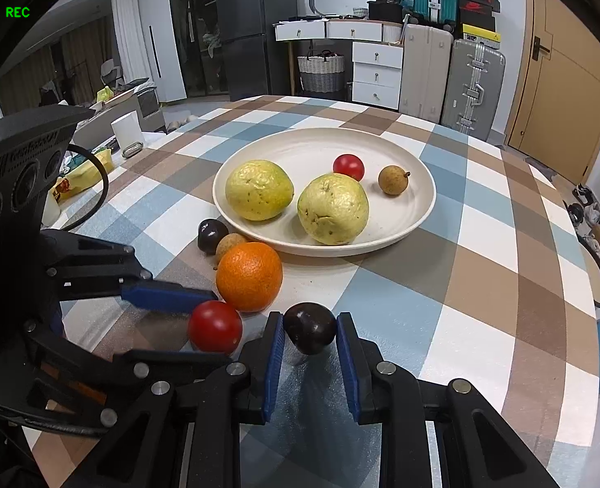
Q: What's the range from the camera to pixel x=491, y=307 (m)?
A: Around 0.15 m.
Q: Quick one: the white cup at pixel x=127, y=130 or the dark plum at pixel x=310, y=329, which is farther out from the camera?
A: The white cup is the farther one.
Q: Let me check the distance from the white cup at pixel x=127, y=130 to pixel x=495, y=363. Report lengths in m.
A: About 0.99 m.
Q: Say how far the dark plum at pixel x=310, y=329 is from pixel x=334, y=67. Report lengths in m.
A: About 2.13 m apart.
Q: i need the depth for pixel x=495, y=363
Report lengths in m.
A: It's roughly 0.12 m from the lens.
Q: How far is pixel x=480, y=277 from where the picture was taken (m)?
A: The camera is 0.17 m from pixel x=480, y=277.
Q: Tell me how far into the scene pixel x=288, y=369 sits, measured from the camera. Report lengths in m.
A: Estimated at 0.14 m.
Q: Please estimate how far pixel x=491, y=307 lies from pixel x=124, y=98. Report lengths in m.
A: Straight line: 1.64 m.
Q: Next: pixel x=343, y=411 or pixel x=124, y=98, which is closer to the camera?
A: Pixel x=343, y=411, by the look of it.
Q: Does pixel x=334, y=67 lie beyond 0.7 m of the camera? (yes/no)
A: Yes.
